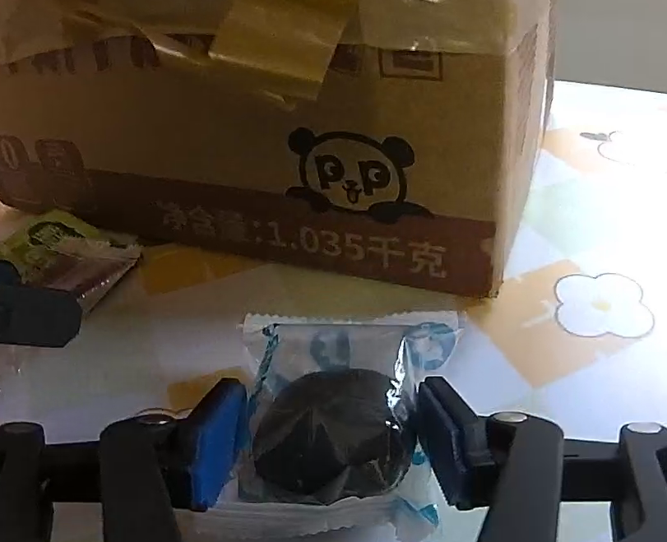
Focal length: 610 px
**Question:** I'd like the distance from the camera to the point at (x=407, y=418).
**Answer:** 12.9 cm.

**Question:** I'd like the distance from the camera to the point at (x=215, y=307).
**Answer:** 24.6 cm.

**Question:** I'd like the distance from the camera to the point at (x=263, y=499).
**Answer:** 12.1 cm.

